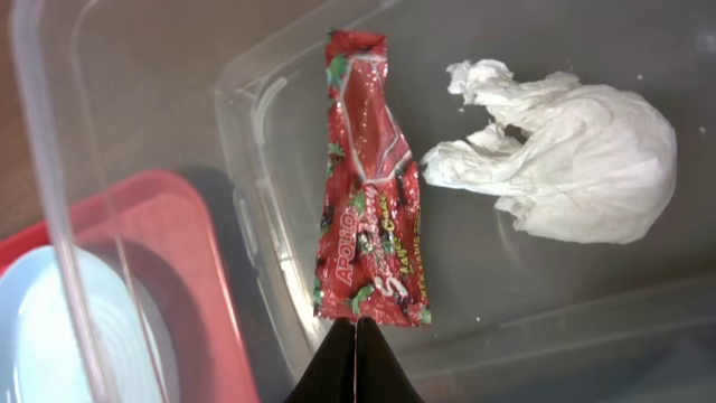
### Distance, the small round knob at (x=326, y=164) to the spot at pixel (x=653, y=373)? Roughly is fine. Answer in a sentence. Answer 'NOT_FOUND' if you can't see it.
NOT_FOUND

### Do you have the crumpled white tissue in sight?
yes

